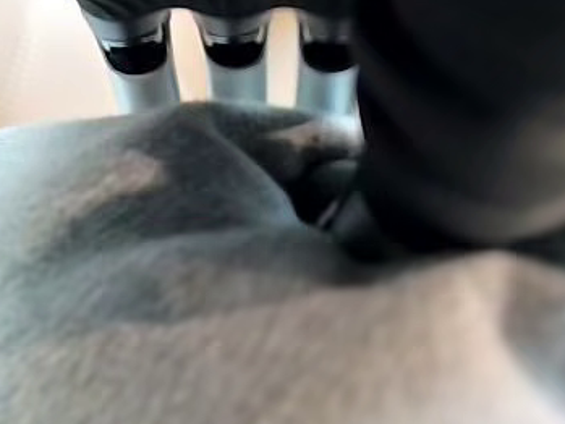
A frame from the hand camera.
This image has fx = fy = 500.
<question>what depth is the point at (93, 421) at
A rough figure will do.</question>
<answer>0.06 meters</answer>
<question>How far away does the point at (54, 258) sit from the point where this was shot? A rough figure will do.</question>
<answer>0.07 meters</answer>
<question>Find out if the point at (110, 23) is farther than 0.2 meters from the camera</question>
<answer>no</answer>
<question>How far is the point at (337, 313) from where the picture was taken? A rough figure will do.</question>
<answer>0.06 meters</answer>
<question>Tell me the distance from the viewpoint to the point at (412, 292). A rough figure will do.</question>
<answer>0.06 meters</answer>
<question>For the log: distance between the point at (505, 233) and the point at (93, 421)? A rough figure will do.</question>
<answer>0.06 meters</answer>
